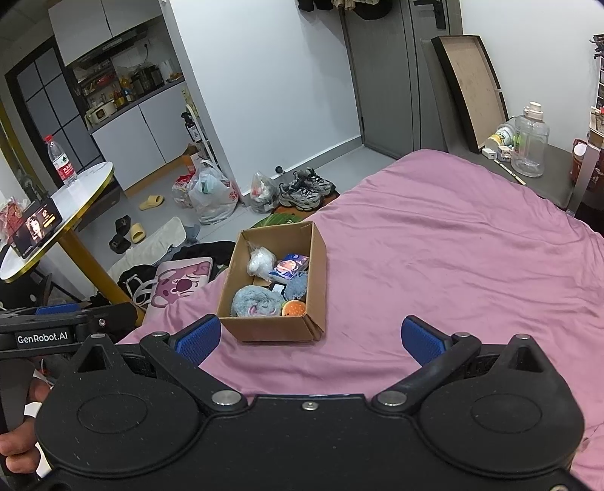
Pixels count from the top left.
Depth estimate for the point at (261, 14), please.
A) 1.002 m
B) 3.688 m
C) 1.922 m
A
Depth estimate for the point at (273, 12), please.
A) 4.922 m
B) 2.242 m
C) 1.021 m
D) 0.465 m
C
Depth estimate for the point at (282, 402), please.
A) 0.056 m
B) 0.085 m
A
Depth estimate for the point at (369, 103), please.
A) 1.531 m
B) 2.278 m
A
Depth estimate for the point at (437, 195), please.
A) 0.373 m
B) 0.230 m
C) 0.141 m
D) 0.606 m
D
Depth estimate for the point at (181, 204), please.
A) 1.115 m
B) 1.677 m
B
